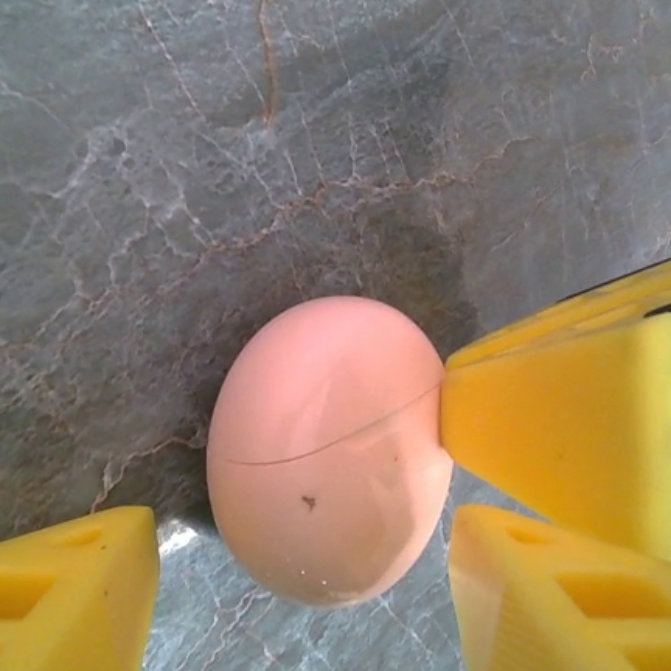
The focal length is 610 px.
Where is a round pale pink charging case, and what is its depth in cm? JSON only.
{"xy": [330, 468], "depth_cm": 9.0}
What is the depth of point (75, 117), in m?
0.08
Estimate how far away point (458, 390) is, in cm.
10.3
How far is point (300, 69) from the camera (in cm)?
10.6
